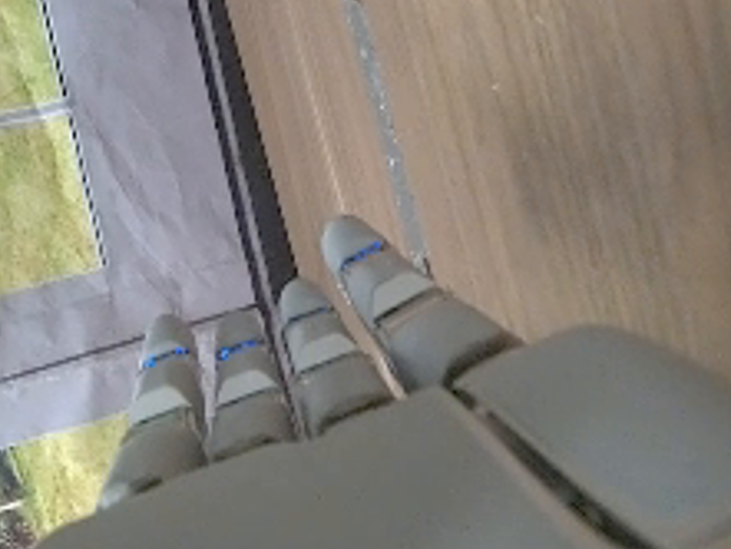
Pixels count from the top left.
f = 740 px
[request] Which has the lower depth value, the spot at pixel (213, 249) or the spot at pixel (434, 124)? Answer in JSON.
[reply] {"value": "spot at pixel (434, 124)"}
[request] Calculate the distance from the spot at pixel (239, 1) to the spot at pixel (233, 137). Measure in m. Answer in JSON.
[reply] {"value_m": 0.096}
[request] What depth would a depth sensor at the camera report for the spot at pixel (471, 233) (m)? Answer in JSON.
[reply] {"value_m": 0.277}
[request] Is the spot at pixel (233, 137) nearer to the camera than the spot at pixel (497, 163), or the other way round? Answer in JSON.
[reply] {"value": "spot at pixel (497, 163)"}
